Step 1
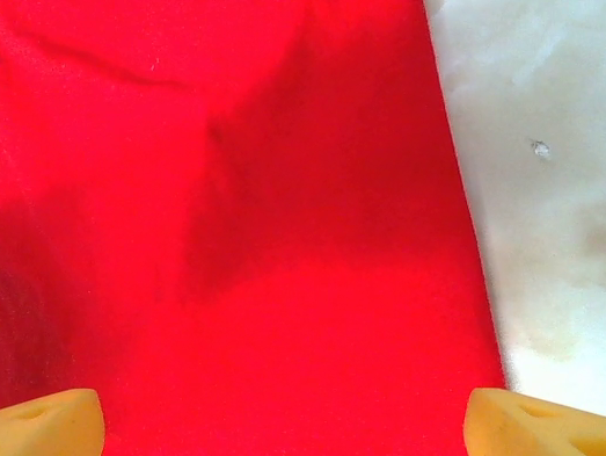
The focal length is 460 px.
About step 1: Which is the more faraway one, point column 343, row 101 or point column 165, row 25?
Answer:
point column 165, row 25
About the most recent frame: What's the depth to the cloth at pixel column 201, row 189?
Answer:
7.8 inches
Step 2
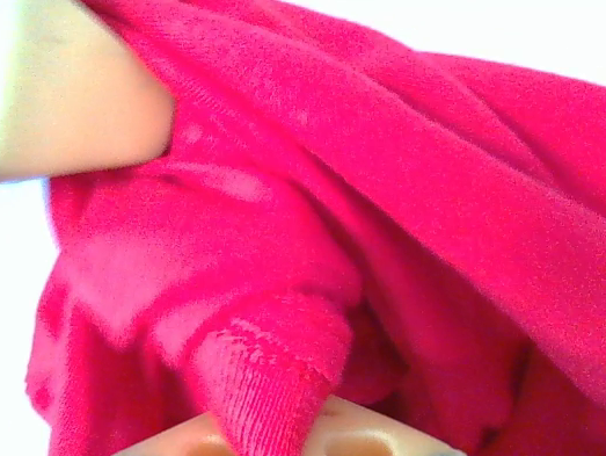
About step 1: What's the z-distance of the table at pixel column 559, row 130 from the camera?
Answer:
5.7 inches
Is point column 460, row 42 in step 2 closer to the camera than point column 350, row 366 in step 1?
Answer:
no
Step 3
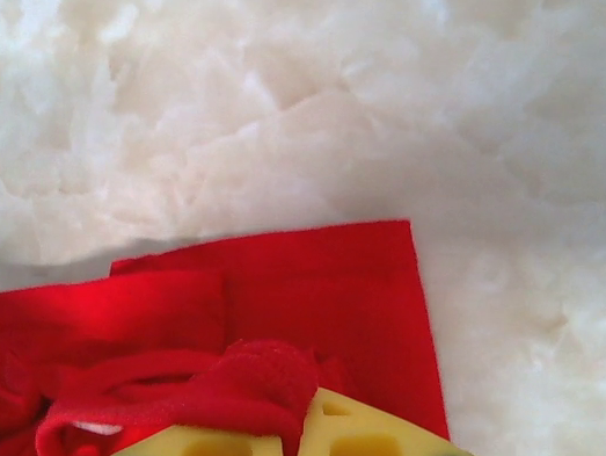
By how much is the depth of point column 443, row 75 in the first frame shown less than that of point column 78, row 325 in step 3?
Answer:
1.7 inches
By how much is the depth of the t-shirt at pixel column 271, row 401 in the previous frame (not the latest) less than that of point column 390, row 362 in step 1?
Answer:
3.9 inches
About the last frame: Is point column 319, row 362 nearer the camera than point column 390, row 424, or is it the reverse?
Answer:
point column 390, row 424
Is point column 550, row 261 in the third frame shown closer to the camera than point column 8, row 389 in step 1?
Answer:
yes
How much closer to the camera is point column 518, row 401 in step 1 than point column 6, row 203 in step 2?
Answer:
11.7 inches
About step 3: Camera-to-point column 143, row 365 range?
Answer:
7.1 inches
